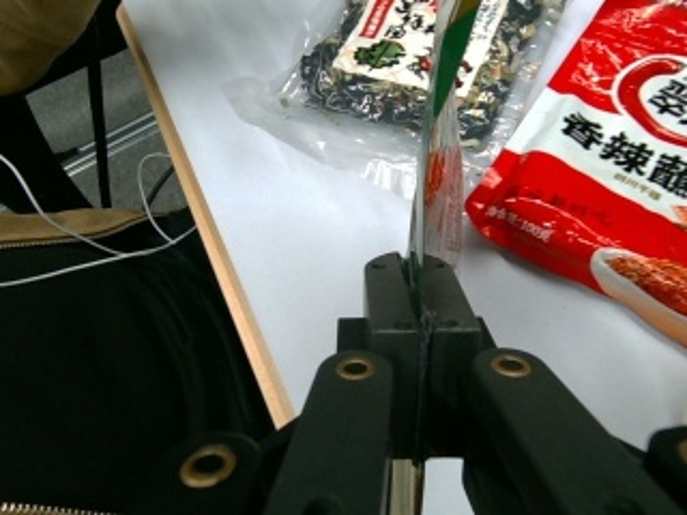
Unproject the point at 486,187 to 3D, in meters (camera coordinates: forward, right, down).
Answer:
(0.263, 0.082, -0.040)

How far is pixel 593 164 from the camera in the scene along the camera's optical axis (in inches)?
10.15

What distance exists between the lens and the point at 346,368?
0.238 feet

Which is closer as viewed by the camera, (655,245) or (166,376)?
(655,245)

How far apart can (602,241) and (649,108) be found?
109 millimetres

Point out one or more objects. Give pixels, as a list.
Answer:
- packet (439,162)

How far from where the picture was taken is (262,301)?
0.935ft

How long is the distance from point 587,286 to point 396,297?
0.622 feet

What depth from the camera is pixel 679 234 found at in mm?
231

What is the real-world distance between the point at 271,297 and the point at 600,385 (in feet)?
0.603

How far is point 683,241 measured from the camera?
22.9 cm

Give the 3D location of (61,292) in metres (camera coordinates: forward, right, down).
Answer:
(0.305, -0.180, 0.023)

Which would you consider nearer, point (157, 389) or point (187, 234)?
point (157, 389)

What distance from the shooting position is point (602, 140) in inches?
10.62

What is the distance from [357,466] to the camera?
0.171ft

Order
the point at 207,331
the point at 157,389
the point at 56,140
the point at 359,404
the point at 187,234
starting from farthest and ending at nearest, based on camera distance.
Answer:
1. the point at 56,140
2. the point at 187,234
3. the point at 207,331
4. the point at 157,389
5. the point at 359,404

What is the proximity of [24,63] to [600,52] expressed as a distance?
16.76 inches

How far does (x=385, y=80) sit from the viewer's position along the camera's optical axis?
1.040 feet
